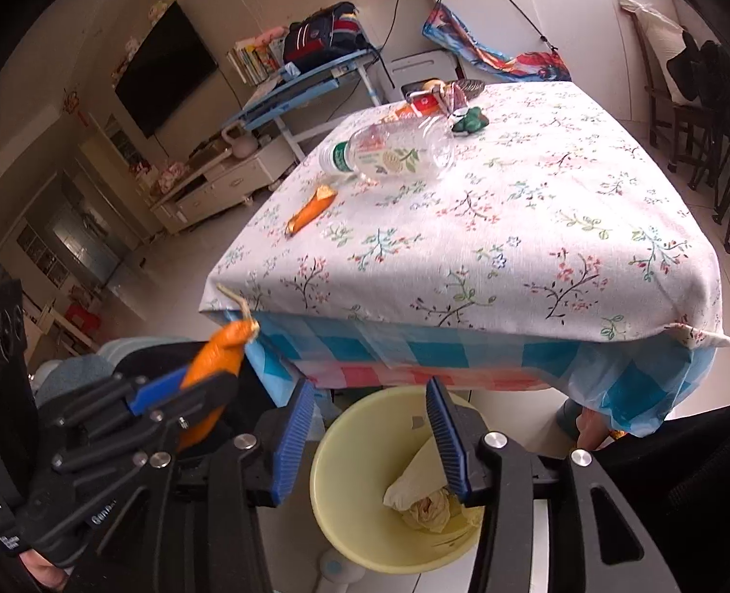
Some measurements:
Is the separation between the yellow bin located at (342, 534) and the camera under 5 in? no
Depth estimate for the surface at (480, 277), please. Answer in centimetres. ~17.4 cm
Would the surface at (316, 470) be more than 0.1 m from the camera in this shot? yes
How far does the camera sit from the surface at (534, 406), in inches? ~18.1 in
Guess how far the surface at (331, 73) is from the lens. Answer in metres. ~0.953 m
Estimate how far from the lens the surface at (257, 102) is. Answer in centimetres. ~107.9 cm
